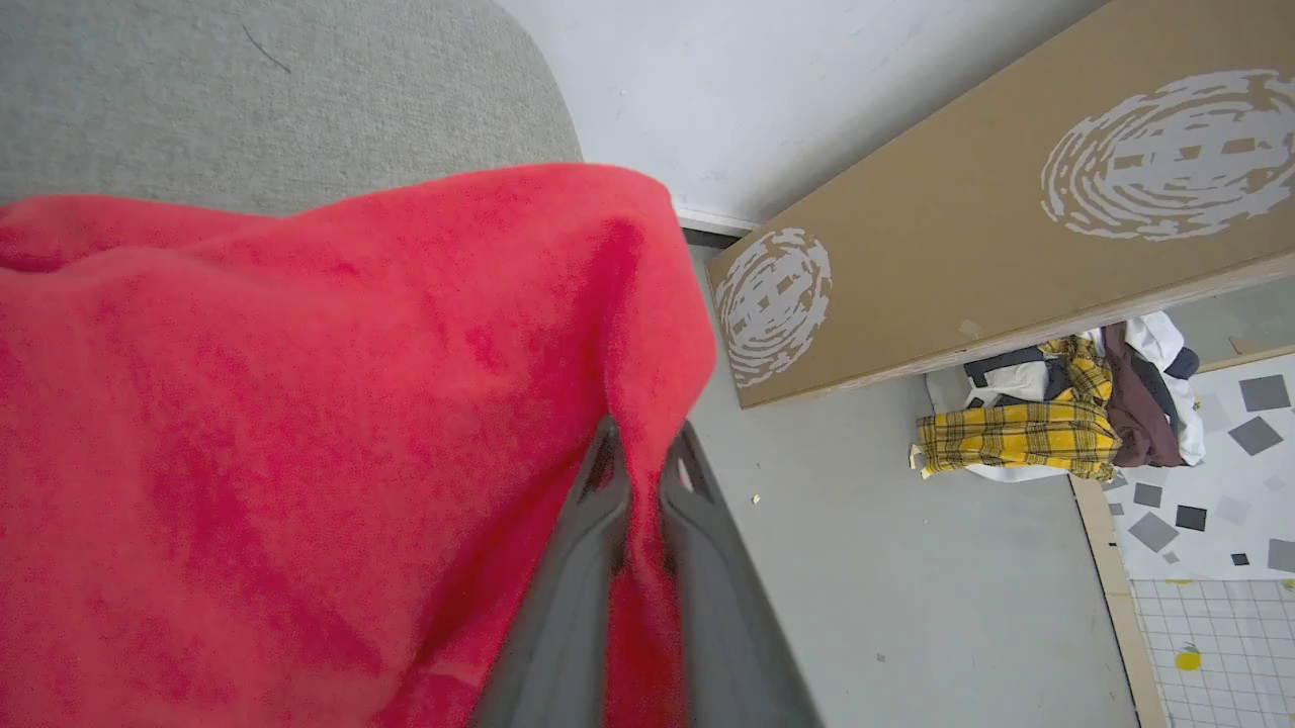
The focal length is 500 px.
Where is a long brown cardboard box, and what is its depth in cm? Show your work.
Pixel: (1013, 201)
Edge pixels: (984, 81), (1052, 336)
Span in pixels = sqrt((1052 - 984)^2 + (336 - 81)^2) = 264 px
Actual span: about 23.5 cm
Depth = focal length * actual span / span in pixels = 500 * 23.5 / 264 = 44.5 cm
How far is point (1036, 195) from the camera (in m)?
0.412
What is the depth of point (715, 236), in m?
0.740
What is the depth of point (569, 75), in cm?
43.2
